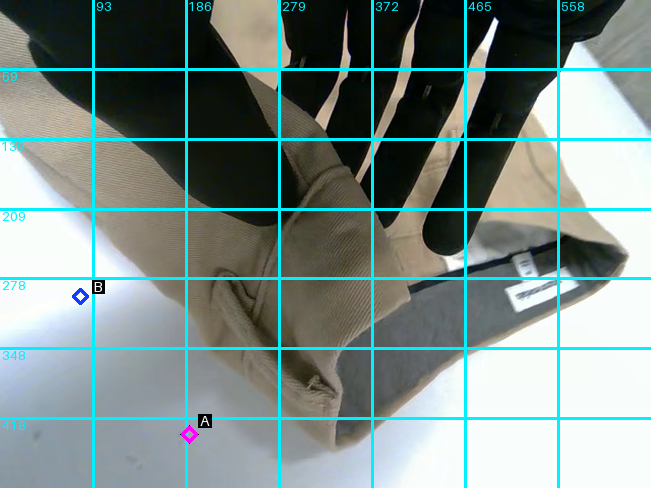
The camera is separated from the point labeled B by 15.2 centimeters.
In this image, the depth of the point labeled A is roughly 14.8 centimeters.
